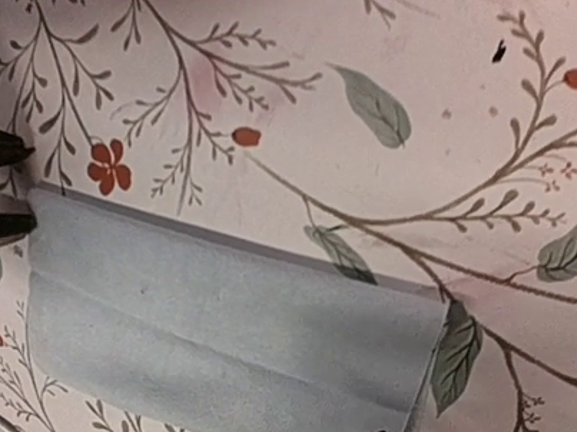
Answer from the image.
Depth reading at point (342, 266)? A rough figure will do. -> 5 inches
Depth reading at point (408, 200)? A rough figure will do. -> 5 inches
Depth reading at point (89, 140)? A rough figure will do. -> 6 inches
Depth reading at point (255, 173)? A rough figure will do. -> 5 inches
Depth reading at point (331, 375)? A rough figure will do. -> 5 inches
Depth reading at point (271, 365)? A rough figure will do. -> 5 inches
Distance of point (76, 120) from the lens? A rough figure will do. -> 6 inches
